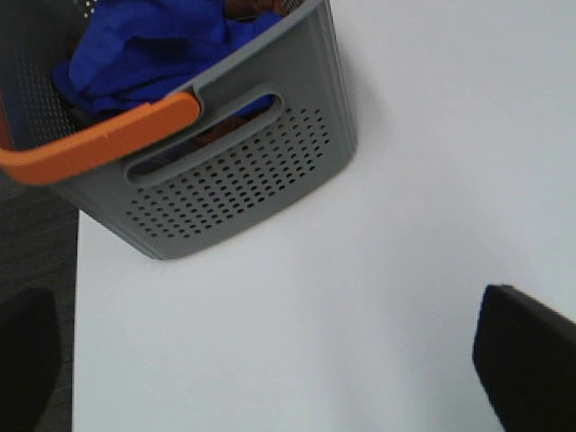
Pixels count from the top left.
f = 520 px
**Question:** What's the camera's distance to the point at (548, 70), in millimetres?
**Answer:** I'd say 472mm.

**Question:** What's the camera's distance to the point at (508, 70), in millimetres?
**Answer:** I'd say 484mm.

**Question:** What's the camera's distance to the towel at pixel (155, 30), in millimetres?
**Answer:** I'd say 496mm.

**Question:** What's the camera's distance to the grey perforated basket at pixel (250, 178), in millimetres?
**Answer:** I'd say 417mm.

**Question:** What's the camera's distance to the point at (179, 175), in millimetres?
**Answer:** I'd say 379mm.

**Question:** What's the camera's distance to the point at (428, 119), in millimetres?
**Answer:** I'd say 482mm.

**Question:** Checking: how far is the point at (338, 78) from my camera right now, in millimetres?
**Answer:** Its depth is about 389mm.

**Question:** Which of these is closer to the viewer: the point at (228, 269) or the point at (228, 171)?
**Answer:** The point at (228, 171), I think.

